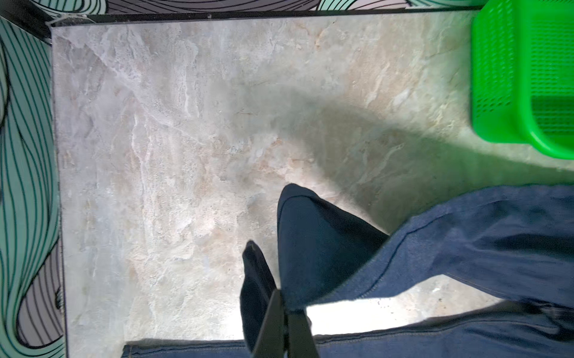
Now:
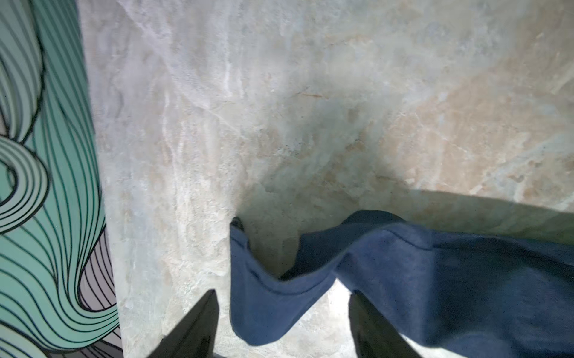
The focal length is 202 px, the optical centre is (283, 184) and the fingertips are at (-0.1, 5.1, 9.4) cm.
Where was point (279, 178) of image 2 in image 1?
[230, 169]
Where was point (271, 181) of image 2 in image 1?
[224, 172]
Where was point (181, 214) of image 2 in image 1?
[148, 211]
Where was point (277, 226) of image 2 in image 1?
[232, 205]
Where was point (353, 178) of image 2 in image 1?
[279, 162]
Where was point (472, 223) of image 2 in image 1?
[348, 180]
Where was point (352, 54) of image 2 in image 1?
[267, 89]
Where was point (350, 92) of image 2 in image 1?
[270, 111]
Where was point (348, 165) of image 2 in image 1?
[274, 154]
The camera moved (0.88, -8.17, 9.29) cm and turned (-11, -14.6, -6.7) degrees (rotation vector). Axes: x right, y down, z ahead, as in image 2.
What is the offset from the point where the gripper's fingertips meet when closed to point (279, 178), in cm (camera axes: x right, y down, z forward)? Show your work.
In image 1: (230, 169)
Lens distortion: small
With the camera's turn undone = (230, 169) rotated by (11, 14.6, 6.7) degrees = (286, 127)
Disparity in y = 127 − 178 = -51 px
Pixels from centre = 127 − 184 = -57 px
Depth = (focal length × move down − pixels from centre × move ahead) ÷ disparity = (202 × (-8.17) − (-57) × 9.29) ÷ (-51) = (-1650.34 − (-529.53)) ÷ (-51) = -1120.81 ÷ (-51) = 22.0 cm
Right of the camera ≈ -0.3 cm
Down from the camera ≈ -0.5 cm
Offset = (right, down, depth) − fingertips = (-0.3, -0.5, 22.0) − (-0.1, 5.1, 9.4) = (-0.2, -5.6, 12.6) cm
Would the fingertips close on that exact spot? no
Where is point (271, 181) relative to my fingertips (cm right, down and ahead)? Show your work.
In image 1: (224, 172)
Lens distortion: small
With the camera's turn undone = (224, 172) rotated by (11, 14.6, 6.7) degrees = (280, 129)
Disparity in y = 129 − 181 = -52 px
Pixels from centre = 129 − 184 = -55 px
Depth = (focal length × move down − pixels from centre × move ahead) ÷ disparity = (202 × (-8.17) − (-55) × 9.29) ÷ (-52) = (-1650.34 − (-510.95)) ÷ (-52) = -1139.39 ÷ (-52) = 21.9 cm
Right of the camera = (x − centre x) × depth ÷ focal length = (271 − 283) × 21.9 ÷ 202 = -1.3 cm
Down from the camera = (y − centre y) × depth ÷ focal length = (181 − 184) × 21.9 ÷ 202 = -0.3 cm
Offset = (right, down, depth) − fingertips = (-1.3, -0.3, 21.9) − (-0.1, 5.1, 9.4) = (-1.2, -5.4, 12.5) cm
Would the fingertips close on that exact spot? no
